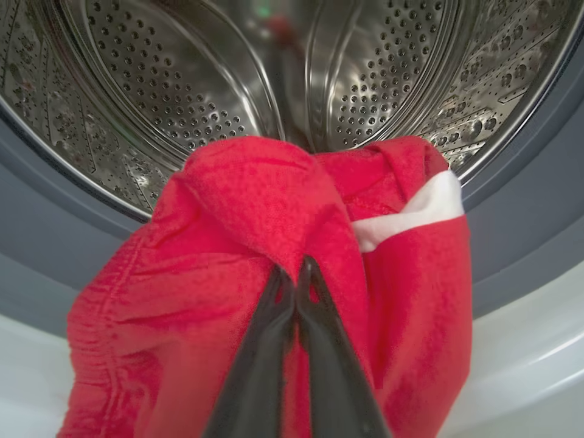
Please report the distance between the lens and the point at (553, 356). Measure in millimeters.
Roughly 147 mm

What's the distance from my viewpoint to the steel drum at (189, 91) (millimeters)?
Roughly 393 mm

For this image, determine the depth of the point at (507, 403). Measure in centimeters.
Roughly 15.5 cm

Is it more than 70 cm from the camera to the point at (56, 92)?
No

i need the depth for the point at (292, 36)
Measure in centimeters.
Roughly 36.1 cm

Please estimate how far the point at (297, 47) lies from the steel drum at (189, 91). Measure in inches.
Roughly 5.8 in

